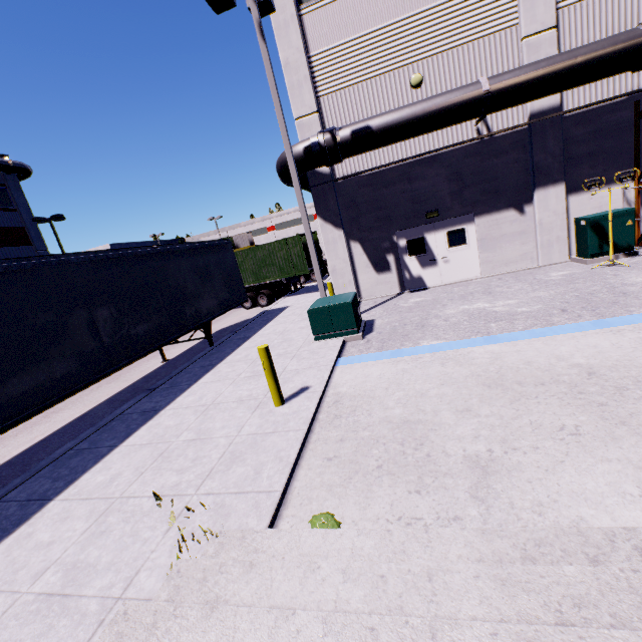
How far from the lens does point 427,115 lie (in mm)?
10438

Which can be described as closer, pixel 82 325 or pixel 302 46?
pixel 82 325

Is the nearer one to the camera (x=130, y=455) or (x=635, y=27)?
(x=130, y=455)

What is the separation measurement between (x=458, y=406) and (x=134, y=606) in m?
4.33

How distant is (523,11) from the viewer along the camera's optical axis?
1027 cm

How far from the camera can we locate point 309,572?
2.46m

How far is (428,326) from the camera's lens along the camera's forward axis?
879 cm

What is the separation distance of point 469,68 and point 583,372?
449 inches

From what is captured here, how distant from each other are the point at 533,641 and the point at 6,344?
25.8ft

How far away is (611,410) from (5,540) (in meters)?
8.00

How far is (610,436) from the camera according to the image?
3627 millimetres

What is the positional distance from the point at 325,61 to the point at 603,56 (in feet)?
28.3

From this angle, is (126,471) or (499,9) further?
(499,9)

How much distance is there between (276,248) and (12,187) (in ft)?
77.8

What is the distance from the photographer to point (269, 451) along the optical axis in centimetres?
473

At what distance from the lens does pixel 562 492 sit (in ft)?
10.2

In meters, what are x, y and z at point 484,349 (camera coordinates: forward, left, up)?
(6.52, -3.31, -0.58)

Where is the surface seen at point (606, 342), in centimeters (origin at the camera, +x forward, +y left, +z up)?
(564, -501, -38)

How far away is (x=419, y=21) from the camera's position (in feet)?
36.2

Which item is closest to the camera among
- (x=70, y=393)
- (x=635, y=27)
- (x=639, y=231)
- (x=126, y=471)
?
(x=126, y=471)

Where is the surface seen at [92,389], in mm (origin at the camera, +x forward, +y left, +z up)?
(11133, 7915, -2383)

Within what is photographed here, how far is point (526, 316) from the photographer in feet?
25.6

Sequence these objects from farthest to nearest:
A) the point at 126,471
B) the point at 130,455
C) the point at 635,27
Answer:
1. the point at 635,27
2. the point at 130,455
3. the point at 126,471
